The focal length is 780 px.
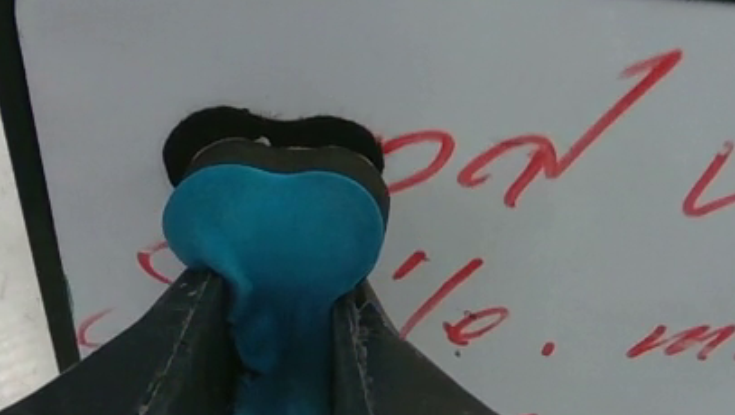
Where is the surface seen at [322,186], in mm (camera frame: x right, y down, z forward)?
(-7, -3, 122)

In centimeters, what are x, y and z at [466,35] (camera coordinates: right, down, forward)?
(1.5, -2.7, 12.4)

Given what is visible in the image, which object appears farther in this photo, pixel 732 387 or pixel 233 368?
pixel 732 387

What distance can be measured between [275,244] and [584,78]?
57mm

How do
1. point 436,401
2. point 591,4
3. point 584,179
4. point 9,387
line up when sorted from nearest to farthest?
point 436,401, point 591,4, point 584,179, point 9,387

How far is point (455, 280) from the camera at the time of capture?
159mm

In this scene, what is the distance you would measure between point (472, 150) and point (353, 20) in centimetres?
3.3

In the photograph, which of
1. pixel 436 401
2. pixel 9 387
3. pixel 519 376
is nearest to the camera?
pixel 436 401

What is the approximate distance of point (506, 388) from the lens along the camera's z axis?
0.18 m

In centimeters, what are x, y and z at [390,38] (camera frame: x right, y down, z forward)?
(0.4, -2.7, 12.4)

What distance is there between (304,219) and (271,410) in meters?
0.04

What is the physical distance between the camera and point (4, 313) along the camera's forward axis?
0.823 ft

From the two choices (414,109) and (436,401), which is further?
(414,109)

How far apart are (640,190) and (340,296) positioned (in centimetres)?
6.0

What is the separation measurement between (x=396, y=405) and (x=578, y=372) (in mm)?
106

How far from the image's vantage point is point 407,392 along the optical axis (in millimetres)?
87

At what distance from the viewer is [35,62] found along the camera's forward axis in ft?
0.41

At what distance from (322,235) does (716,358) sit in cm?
10.4

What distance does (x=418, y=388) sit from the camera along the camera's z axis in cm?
8.9

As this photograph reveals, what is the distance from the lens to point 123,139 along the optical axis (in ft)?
0.44

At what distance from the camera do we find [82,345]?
0.562ft

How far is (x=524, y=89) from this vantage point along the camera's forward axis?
130 mm

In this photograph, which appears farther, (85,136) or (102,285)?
(102,285)
